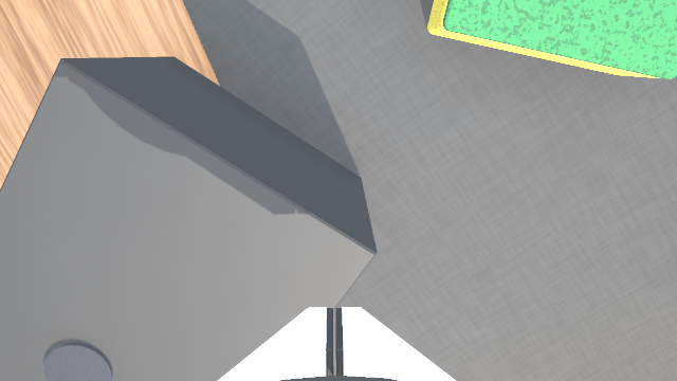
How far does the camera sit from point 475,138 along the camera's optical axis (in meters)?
0.24

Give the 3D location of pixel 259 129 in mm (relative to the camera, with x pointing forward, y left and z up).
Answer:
(201, 36, 28)

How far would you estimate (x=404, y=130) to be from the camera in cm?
23.8

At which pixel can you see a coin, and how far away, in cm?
(77,363), 16.0 cm

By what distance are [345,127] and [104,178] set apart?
0.13m

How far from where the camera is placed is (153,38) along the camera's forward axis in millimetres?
222

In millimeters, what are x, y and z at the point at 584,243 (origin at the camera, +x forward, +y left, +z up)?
(259, -145, -31)

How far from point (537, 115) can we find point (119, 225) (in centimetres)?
20.8

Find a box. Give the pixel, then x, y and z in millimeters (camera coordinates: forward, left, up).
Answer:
(166, 224), at (147, 57, -11)

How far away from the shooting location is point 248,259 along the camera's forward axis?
151 millimetres

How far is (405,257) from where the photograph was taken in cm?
26.1

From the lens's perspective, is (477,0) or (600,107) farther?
(600,107)

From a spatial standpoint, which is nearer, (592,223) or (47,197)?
(47,197)

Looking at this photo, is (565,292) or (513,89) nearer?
(513,89)

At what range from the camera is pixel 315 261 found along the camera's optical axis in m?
0.15

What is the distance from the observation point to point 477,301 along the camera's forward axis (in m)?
0.27

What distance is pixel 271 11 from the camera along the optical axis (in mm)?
220

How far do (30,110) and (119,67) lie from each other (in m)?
0.11

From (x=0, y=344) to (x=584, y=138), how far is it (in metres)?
0.28
